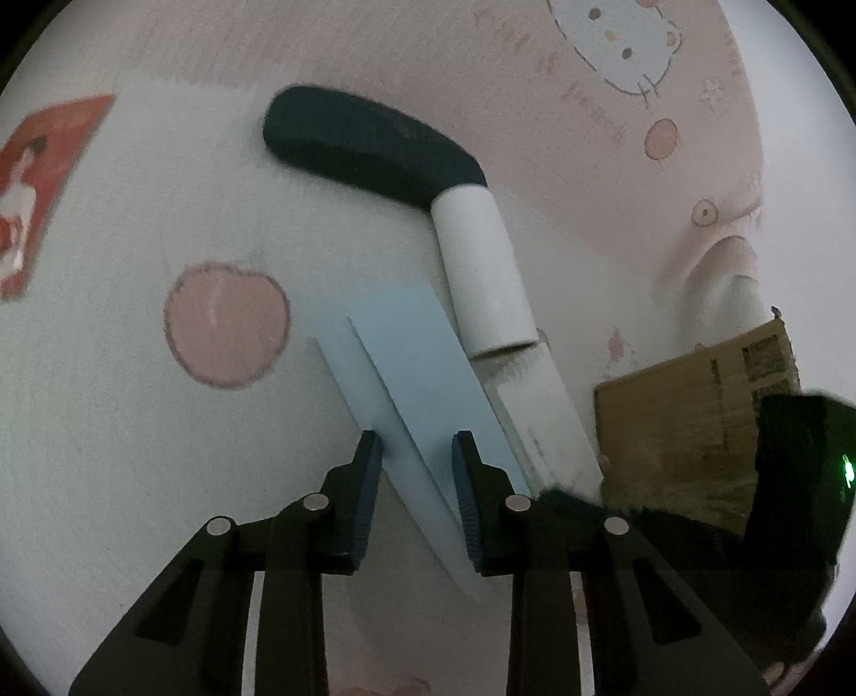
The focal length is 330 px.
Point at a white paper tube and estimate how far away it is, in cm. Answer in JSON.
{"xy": [483, 269], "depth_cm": 17.0}
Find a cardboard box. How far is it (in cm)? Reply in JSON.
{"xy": [689, 423], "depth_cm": 18.9}
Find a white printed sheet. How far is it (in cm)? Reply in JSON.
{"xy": [540, 406], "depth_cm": 20.6}
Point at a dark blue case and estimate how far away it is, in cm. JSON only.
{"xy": [369, 145], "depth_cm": 15.0}
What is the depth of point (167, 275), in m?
0.10
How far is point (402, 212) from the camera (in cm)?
18.9
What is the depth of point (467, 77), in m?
0.18
